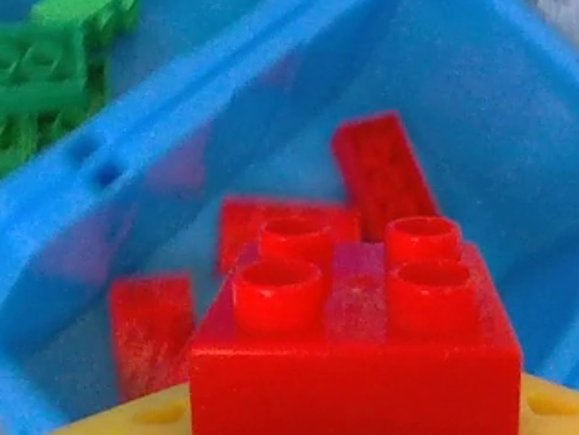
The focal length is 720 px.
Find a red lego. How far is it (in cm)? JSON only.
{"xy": [355, 397], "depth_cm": 6.2}
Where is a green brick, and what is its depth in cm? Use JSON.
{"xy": [99, 0], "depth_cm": 32.1}
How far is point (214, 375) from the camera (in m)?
0.06
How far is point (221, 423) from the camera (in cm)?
6.4
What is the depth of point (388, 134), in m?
0.35
